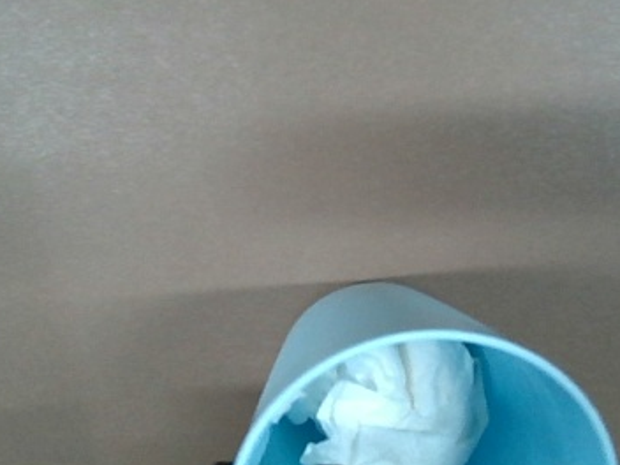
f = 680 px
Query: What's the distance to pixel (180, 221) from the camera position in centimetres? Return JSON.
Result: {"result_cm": 20.2}
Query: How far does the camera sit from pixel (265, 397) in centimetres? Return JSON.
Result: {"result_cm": 15.6}
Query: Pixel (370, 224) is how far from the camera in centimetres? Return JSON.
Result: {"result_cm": 20.3}
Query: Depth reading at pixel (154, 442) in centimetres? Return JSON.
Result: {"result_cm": 21.3}
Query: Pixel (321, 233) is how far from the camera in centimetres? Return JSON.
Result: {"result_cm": 20.3}
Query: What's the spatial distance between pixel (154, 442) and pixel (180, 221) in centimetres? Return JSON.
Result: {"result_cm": 7.2}
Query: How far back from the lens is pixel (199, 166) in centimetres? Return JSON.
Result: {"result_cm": 20.0}
